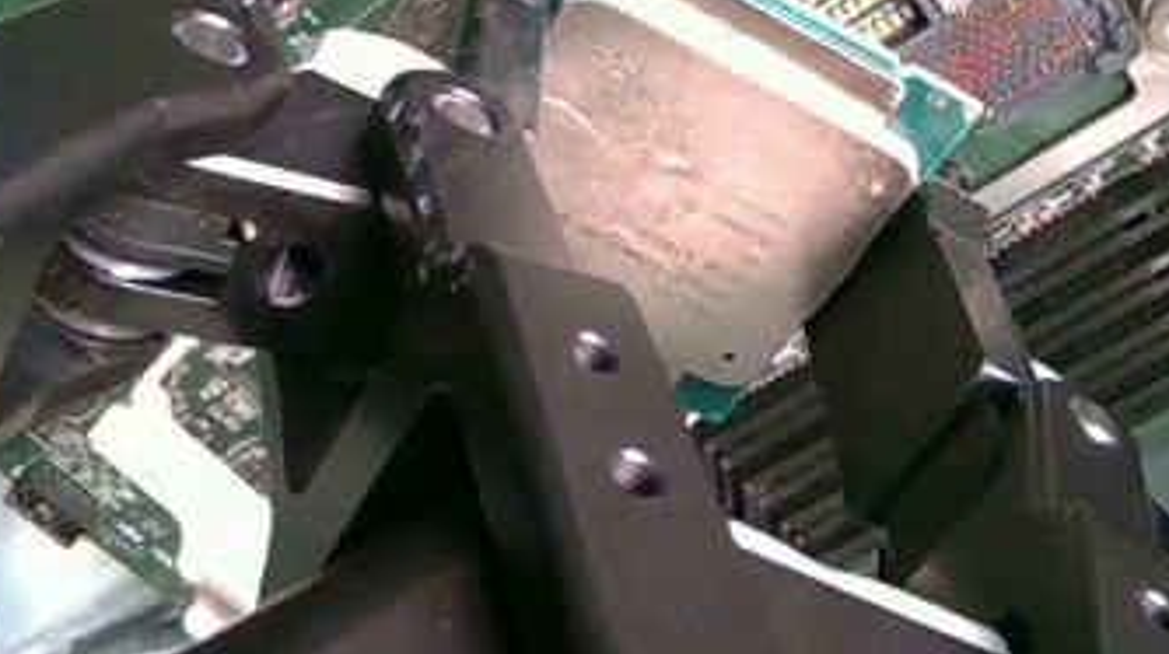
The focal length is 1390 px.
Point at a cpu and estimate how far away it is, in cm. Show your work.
Location: (729, 148)
Opposite edges: (546, 15), (846, 268)
Size in pixels = √((846 - 546)² + (268 - 15)²) = 392 px
True size ≈ 4.2 cm
Distance from the camera = focal length · true size / size in pixels = 1390 · 4.2 / 392 = 14.9 cm
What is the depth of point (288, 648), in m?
0.068
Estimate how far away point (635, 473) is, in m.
0.082
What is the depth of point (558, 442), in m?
0.079
